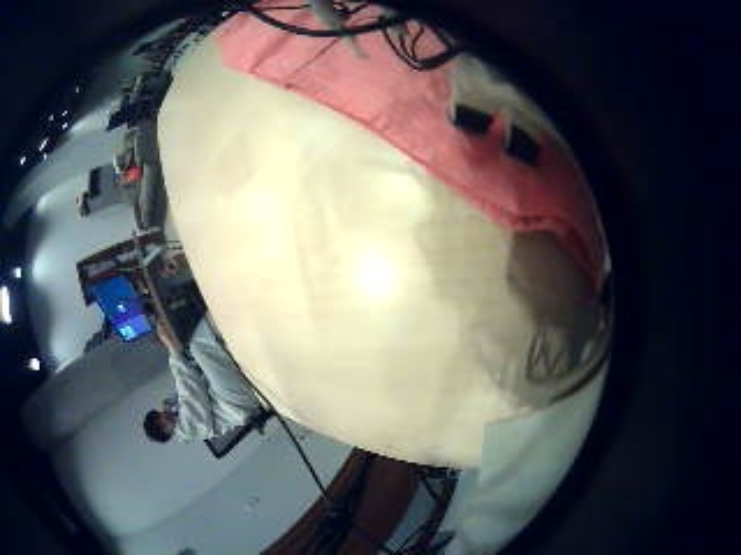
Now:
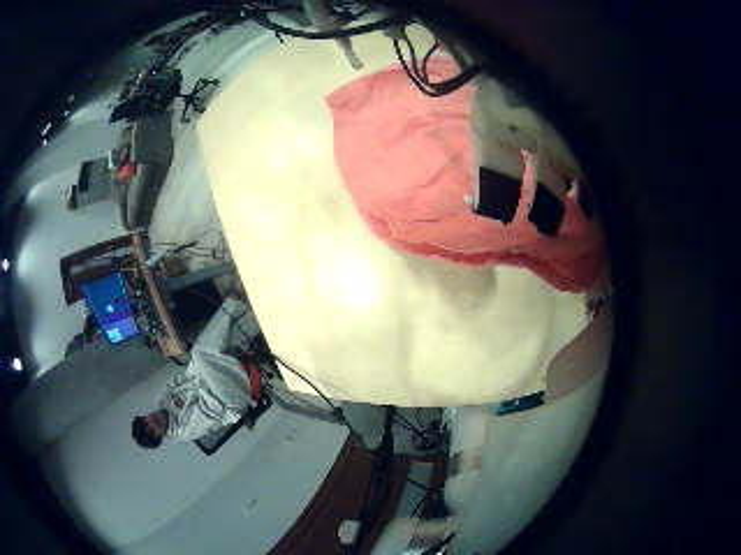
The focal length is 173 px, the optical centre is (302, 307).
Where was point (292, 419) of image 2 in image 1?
hidden
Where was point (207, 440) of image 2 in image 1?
[216, 441]
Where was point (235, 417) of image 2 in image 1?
[236, 417]
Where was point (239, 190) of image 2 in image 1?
[178, 173]
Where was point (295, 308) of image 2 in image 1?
[238, 312]
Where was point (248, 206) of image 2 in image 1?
[184, 188]
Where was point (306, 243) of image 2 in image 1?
[227, 218]
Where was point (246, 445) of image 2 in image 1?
[256, 441]
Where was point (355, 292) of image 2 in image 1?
[294, 289]
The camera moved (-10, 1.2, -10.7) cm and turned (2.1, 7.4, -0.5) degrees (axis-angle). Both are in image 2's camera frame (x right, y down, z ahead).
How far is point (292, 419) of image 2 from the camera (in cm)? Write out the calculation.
Same point in image 1: hidden, so can't triangulate
Depth by eye ≈ 179.9 cm
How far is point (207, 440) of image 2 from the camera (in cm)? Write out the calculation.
Same point in image 1: (216, 441)
Lens distortion: too large to triangulate
Depth by eye ≈ 112.4 cm
